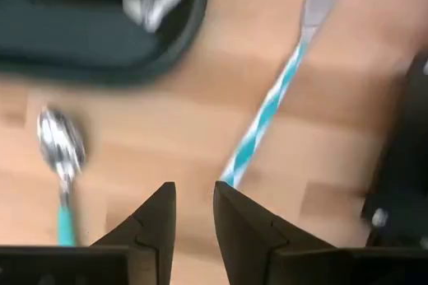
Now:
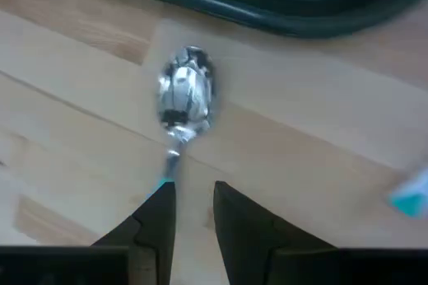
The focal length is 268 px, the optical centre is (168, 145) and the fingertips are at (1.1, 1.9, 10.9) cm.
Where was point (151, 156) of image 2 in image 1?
[49, 194]
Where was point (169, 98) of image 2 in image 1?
[48, 146]
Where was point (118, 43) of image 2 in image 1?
[4, 112]
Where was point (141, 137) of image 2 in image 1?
[38, 181]
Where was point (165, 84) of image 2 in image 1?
[43, 136]
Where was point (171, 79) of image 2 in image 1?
[49, 131]
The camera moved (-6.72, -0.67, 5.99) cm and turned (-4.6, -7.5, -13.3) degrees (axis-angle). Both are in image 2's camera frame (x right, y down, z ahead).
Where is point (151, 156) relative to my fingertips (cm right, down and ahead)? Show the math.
Same point in image 1: (49, 194)
Lens distortion: small
With the camera's turn undone = (49, 194) rotated by (4.6, 7.5, 13.3) degrees = (84, 147)
Shift in x = 84 - 151 = -67 px
Pixels from centre = 84 - 168 = -84 px
Depth = (focal length * move right - pixels from centre * move ahead) / shift = (268 * (-6.72) - (-84) * 5.99) / (-67) = (-1800.96 - (-503.16)) / (-67) = -1297.8 / (-67) = 19.4 cm
Right of the camera = (x - centre x) * depth / focal length = (151 - 168) * 19.4 / 268 = -1.2 cm
Down from the camera = (y - centre y) * depth / focal length = (156 - 145) * 19.4 / 268 = 0.8 cm
Offset = (right, down, depth) - fingertips = (-1.2, 0.8, 19.4) - (1.1, 1.9, 10.9) = (-2.3, -1.1, 8.5) cm
Would closing now pinch that exact spot? no
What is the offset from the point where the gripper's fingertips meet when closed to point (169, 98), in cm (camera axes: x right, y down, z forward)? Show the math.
Same point in image 1: (48, 146)
Lens distortion: small
With the camera's turn undone = (48, 146) rotated by (4.6, 7.5, 13.3) degrees = (92, 102)
Shift in x = 92 - 169 = -77 px
Pixels from centre = 92 - 168 = -76 px
Depth = (focal length * move right - pixels from centre * move ahead) / shift = (268 * (-6.72) - (-76) * 5.99) / (-77) = (-1800.96 - (-455.24)) / (-77) = -1345.72 / (-77) = 17.5 cm
Right of the camera = (x - centre x) * depth / focal length = (169 - 168) * 17.5 / 268 = 0.1 cm
Down from the camera = (y - centre y) * depth / focal length = (98 - 145) * 17.5 / 268 = -3.1 cm
Offset = (right, down, depth) - fingertips = (0.1, -3.1, 17.5) - (1.1, 1.9, 10.9) = (-1.0, -5.0, 6.6) cm
Would closing now pinch that exact spot? no
